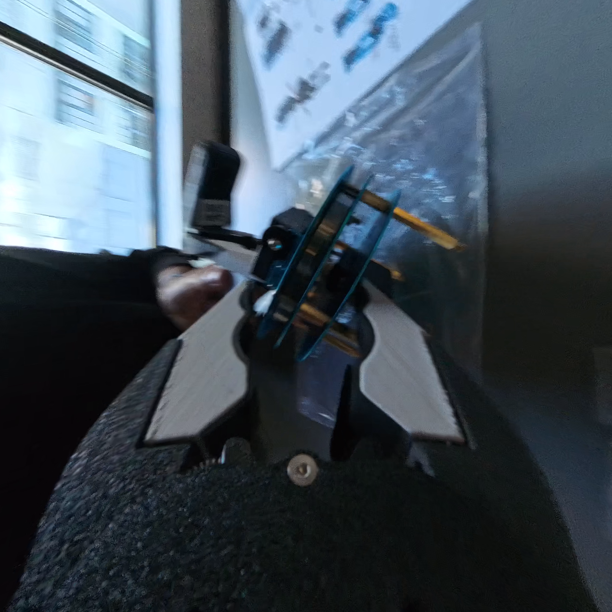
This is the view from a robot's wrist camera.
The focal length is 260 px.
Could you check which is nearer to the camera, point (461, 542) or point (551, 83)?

Point (461, 542).

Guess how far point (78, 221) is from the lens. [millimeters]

Approximately 1553 millimetres.

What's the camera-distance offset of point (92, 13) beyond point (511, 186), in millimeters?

Approximately 1312 millimetres.

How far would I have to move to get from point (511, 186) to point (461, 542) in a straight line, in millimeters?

Approximately 197 millimetres.

